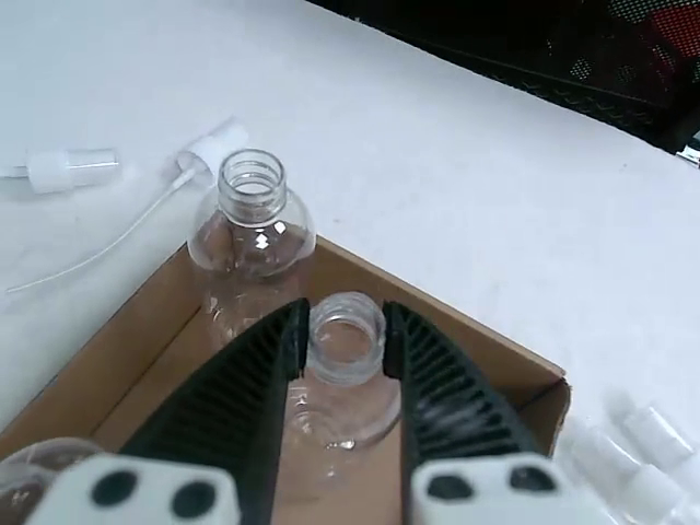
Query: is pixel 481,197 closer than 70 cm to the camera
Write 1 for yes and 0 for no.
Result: 1
